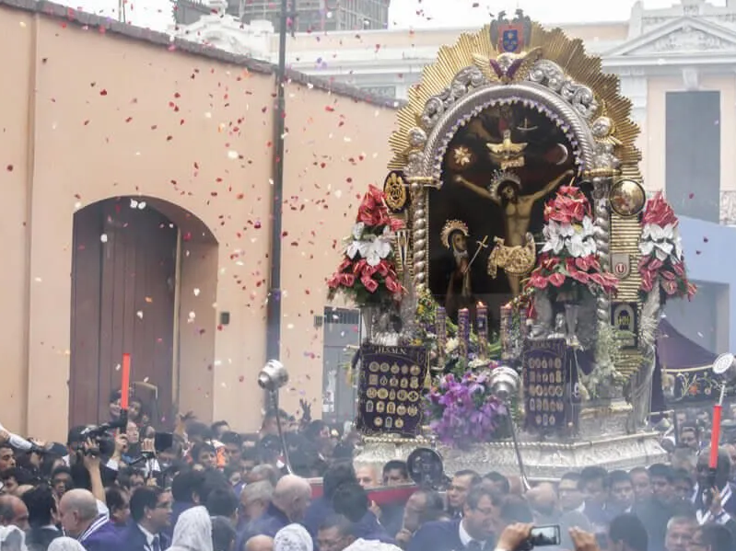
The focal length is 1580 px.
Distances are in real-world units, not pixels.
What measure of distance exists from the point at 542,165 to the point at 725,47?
18.3 m

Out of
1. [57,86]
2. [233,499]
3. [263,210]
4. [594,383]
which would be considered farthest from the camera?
[263,210]

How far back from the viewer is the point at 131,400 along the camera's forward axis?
1903 cm

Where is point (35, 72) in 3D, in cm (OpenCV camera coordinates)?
(-376, -230, 1772)

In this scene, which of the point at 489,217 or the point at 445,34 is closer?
the point at 489,217

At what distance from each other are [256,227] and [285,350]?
1833mm

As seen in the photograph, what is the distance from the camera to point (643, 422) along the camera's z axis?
1609 centimetres

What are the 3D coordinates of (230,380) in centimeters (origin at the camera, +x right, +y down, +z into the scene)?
(-183, 140, 2098)

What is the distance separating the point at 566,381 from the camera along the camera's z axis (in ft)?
48.0

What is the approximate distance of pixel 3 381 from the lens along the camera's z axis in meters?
17.3

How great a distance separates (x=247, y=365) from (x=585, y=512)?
1046cm

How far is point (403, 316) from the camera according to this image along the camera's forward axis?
15.7 meters

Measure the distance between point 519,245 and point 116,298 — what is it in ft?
19.5

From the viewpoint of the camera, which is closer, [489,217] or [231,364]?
[489,217]

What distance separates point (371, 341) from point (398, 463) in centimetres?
307

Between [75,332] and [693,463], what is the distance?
8121 millimetres

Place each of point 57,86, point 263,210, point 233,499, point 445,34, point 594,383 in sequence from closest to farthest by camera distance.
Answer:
point 233,499 < point 594,383 < point 57,86 < point 263,210 < point 445,34

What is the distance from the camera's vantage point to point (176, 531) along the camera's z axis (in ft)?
27.8

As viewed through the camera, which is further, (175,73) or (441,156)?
(175,73)

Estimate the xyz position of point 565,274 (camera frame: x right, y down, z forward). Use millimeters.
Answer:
(1800, -8, 14512)

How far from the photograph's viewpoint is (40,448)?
13695 millimetres

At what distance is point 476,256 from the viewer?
16.6 meters

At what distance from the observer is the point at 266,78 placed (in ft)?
70.8
